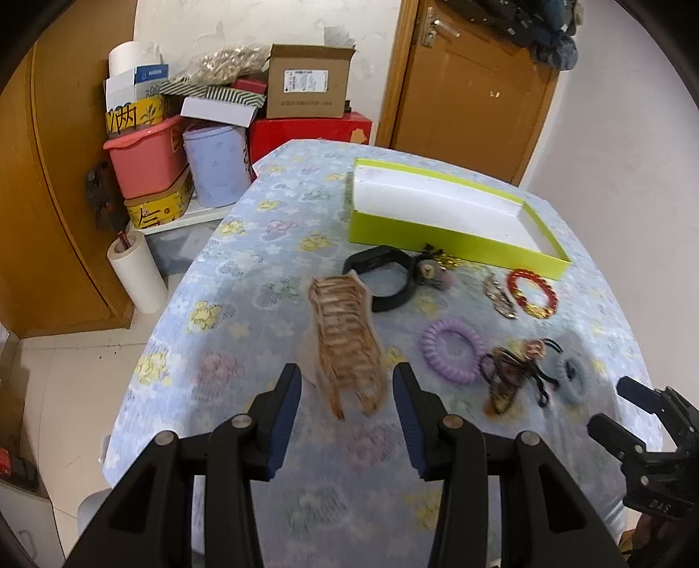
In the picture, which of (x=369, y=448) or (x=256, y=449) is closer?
(x=256, y=449)

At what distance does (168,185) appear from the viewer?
61.8 cm

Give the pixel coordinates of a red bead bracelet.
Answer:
(531, 294)

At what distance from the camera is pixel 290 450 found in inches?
5.06

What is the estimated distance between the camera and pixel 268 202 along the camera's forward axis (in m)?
0.28

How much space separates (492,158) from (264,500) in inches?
57.77

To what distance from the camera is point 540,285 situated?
9.98 inches

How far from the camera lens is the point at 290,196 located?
0.30 meters

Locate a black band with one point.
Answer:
[384,273]

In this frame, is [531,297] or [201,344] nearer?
[201,344]

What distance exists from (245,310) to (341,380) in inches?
4.07

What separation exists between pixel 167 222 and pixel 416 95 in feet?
3.20

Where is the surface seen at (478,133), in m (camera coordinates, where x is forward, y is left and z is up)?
(0.936, -0.603, 0.758)

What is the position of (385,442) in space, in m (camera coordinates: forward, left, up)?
(0.138, -0.023, -0.082)

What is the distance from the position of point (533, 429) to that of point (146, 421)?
0.864ft

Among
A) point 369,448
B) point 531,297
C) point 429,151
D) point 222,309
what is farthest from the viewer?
point 429,151

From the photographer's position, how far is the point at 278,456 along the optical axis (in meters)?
0.07

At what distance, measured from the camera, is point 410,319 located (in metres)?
0.20

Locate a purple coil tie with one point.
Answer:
[452, 356]

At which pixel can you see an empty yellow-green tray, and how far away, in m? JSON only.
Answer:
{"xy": [441, 236], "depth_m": 0.241}

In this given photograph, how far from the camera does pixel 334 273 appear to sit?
0.724 feet
